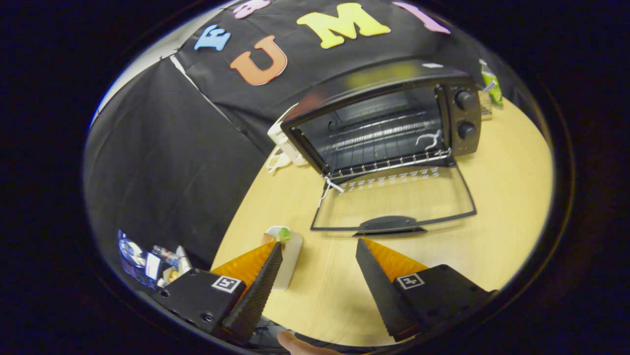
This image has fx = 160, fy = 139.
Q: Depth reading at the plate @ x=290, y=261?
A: Looks like 251 millimeters.
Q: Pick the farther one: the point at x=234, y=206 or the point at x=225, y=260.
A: the point at x=234, y=206
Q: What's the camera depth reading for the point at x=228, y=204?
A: The depth is 923 millimeters.
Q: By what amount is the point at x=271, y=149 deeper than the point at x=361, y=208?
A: 709 millimeters behind.
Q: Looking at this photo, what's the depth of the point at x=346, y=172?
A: About 315 millimeters from the camera.
